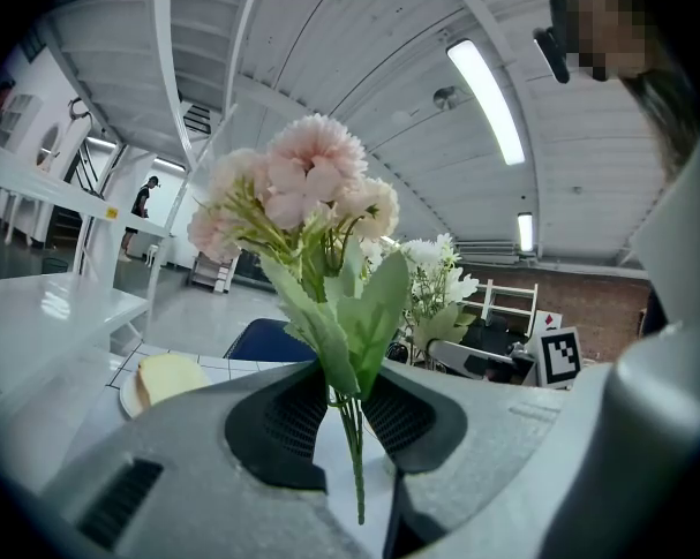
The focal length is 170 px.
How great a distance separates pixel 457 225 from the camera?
130.32 inches

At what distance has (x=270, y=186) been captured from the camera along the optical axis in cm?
9.4

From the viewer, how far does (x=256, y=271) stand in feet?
15.541

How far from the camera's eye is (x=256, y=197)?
0.315 feet

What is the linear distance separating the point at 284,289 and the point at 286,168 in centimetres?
7.4

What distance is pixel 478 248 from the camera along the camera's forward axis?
3.610 m

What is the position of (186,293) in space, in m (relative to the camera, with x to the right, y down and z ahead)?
(-3.623, 0.337, 2.980)

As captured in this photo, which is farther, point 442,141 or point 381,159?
point 381,159

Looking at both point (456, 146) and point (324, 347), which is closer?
point (324, 347)

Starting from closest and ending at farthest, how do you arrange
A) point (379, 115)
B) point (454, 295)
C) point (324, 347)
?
point (324, 347), point (454, 295), point (379, 115)

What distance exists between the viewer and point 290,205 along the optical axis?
3.77 inches

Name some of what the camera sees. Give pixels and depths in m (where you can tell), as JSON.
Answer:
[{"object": "pink blooms", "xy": [303, 193], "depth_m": 0.096}, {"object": "green stems", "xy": [352, 446]}]

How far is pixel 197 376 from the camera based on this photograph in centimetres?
21.2

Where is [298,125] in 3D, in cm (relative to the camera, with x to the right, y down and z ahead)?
(-3.3, -9.9, 8.6)

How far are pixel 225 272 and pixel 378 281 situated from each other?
4.831 m

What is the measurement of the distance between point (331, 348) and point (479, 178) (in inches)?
116.22

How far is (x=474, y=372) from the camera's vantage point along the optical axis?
0.533 ft

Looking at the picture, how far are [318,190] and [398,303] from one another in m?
0.080
